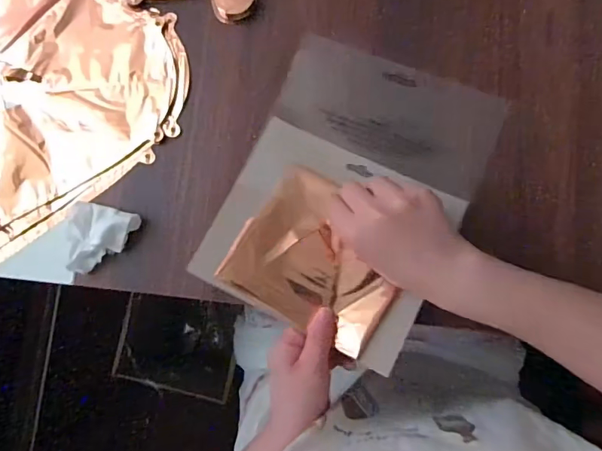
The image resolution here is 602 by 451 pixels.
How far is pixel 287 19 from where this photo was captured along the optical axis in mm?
438

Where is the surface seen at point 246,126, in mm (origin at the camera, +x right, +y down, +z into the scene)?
(-52, -96, 436)

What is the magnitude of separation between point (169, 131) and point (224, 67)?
3.25 inches

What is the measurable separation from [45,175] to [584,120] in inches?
20.12

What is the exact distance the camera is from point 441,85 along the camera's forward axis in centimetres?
42.1

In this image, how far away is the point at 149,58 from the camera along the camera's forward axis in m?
0.449

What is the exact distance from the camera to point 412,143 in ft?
1.374

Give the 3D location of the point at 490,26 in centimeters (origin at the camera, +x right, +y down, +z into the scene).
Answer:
(17.4, -18.3, 42.5)

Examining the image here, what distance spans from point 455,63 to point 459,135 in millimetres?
67

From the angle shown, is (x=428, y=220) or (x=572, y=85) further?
(x=572, y=85)

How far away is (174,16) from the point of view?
45.5cm

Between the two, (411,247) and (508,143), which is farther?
(508,143)

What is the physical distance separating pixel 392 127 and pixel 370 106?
1.10 inches

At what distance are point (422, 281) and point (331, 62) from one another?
22.3cm

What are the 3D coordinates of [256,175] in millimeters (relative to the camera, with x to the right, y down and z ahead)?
(-40, -46, 412)

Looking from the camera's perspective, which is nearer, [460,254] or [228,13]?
[460,254]

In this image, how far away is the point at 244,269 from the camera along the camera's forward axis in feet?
1.287

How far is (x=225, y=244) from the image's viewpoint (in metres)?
0.395

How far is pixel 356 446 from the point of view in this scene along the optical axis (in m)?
0.329

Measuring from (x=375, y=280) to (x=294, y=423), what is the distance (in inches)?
5.20

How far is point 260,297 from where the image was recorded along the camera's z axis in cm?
39.2
